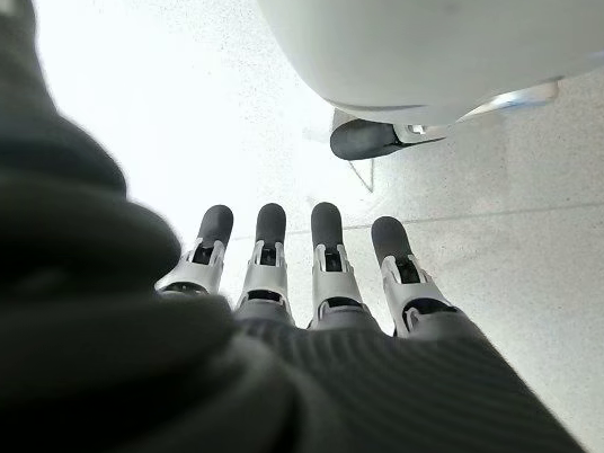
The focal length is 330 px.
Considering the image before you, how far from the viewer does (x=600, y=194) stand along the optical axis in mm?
470

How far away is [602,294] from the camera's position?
1.593 feet

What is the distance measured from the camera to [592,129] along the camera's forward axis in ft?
1.508

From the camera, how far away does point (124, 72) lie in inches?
20.20

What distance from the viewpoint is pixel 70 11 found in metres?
0.506

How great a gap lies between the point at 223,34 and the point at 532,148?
46.5cm

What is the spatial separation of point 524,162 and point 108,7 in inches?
26.19

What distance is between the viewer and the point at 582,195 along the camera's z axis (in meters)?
0.475

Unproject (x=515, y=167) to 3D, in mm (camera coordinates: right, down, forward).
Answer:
(285, -80, 481)

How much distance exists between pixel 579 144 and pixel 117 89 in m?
0.673

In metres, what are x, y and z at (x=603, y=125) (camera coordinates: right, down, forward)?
(0.379, -0.128, 0.456)

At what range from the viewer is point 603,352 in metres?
0.496

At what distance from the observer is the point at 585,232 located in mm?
479

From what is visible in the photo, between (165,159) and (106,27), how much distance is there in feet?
0.772

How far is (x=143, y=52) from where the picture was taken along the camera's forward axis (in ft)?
1.659

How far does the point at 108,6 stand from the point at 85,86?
133 mm

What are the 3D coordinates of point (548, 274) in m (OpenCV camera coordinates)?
(0.331, 0.064, 0.492)
